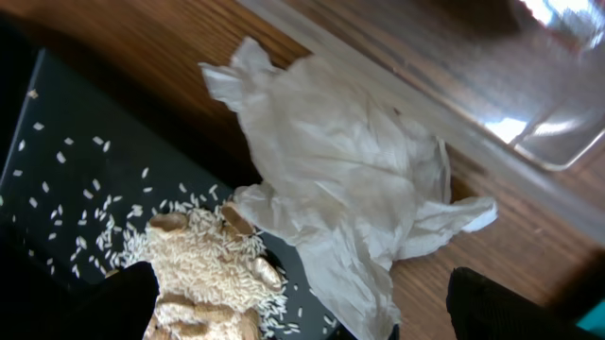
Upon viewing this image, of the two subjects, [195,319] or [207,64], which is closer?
[207,64]

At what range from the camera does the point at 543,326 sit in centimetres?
6.1

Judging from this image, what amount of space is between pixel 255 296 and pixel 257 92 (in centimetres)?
12.1

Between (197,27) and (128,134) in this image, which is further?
(128,134)

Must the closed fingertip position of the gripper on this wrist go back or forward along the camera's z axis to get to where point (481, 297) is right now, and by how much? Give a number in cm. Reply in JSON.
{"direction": "back", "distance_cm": 1.7}

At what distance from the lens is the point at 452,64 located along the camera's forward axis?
0.468 ft

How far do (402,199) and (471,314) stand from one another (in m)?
0.065

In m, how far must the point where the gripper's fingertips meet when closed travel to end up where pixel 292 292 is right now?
0.099

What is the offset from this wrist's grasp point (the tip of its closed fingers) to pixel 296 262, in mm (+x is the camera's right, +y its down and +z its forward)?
(-3, 20, 85)

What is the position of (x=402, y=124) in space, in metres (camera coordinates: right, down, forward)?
(0.049, -0.023, 0.152)

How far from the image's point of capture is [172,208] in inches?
7.61

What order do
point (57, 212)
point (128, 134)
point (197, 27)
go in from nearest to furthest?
point (197, 27), point (128, 134), point (57, 212)

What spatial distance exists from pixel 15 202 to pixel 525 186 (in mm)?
332

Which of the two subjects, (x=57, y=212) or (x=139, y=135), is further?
(x=57, y=212)

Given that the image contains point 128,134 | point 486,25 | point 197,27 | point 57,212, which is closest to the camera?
point 486,25

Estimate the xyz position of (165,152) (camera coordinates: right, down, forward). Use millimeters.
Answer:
(-83, -11, 186)

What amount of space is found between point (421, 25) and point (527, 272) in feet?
0.444

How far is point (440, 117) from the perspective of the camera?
0.149 meters

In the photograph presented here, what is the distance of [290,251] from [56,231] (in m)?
0.181

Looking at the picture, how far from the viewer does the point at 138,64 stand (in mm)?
182

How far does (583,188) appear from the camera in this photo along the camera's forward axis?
0.465 ft

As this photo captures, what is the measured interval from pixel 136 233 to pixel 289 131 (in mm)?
132

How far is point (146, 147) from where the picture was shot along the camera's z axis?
18.8 centimetres

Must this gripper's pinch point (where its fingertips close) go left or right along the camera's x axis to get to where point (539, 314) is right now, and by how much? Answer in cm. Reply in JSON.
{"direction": "right", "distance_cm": 5.1}

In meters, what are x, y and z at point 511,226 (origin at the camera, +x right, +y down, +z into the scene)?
(0.105, 0.028, 0.153)

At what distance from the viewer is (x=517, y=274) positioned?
0.158m

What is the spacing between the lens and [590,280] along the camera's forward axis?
0.492ft
